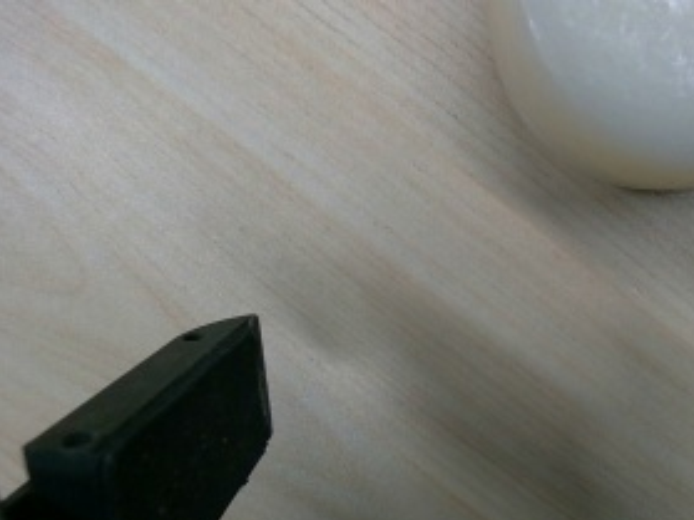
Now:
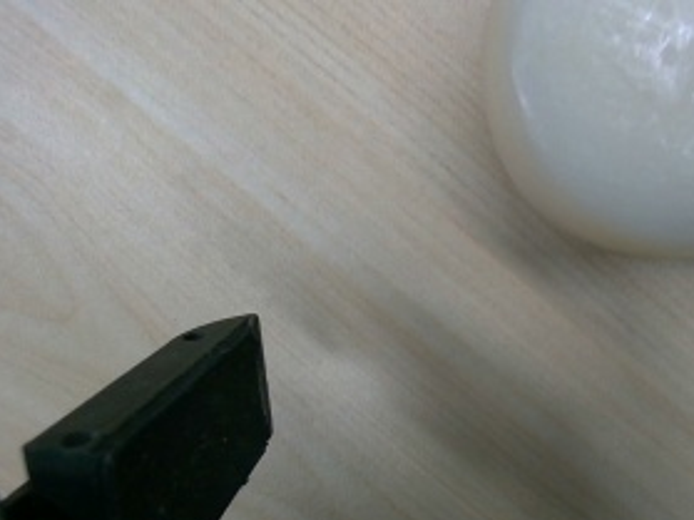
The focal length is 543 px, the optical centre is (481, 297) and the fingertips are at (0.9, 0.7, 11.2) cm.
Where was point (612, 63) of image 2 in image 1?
out of view
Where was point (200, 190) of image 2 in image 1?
[203, 152]
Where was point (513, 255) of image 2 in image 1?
[527, 202]
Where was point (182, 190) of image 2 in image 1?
[186, 153]
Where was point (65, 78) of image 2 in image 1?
[62, 44]
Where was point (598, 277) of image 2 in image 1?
[615, 221]
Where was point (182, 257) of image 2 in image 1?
[189, 222]
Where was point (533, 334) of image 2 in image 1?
[549, 285]
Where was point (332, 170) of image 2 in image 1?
[336, 124]
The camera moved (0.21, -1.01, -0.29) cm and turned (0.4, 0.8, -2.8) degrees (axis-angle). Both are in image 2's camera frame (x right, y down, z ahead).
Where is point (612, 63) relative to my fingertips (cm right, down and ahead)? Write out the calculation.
In image 1: out of view, so can't triangulate
Depth by eye ≈ 8.5 cm
Right of the camera = (x - centre x) × depth / focal length = (612 - 481) × 8.5 / 543 = 2.1 cm
Down from the camera = (y - centre y) × depth / focal length = (63 - 297) × 8.5 / 543 = -3.7 cm
Offset = (right, down, depth) - fingertips = (2.1, -3.7, 8.5) - (0.9, 0.7, 11.2) = (1.2, -4.4, -2.7) cm
Between the fingers? no
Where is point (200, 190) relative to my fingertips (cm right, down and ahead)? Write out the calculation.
In image 1: (203, 152)
Lens distortion: small
Corrected for the turn = (203, 152) rotated by (-0.4, -0.8, 2.8) degrees = (201, 141)
Disparity in y = 141 - 190 = -49 px
Pixels from centre = 141 - 297 = -156 px
Depth = (focal length × move down - pixels from centre × move ahead) / disparity = (543 × (-1.01) - (-156) × (-0.29)) / (-49) = (-548.43 - 45.24) / (-49) = -593.67 / (-49) = 12.1 cm
Right of the camera = (x - centre x) × depth / focal length = (200 - 481) × 12.1 / 543 = -6.3 cm
Down from the camera = (y - centre y) × depth / focal length = (190 - 297) × 12.1 / 543 = -2.4 cm
Offset = (right, down, depth) - fingertips = (-6.3, -2.4, 12.1) - (0.9, 0.7, 11.2) = (-7.2, -3.1, 0.9) cm
Between the fingers? no
